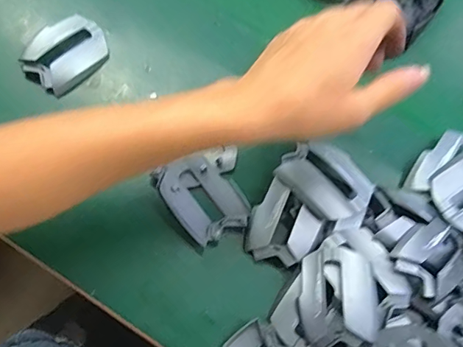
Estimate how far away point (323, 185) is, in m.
0.387
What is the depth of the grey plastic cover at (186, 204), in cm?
40.8
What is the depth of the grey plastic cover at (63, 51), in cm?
43.7
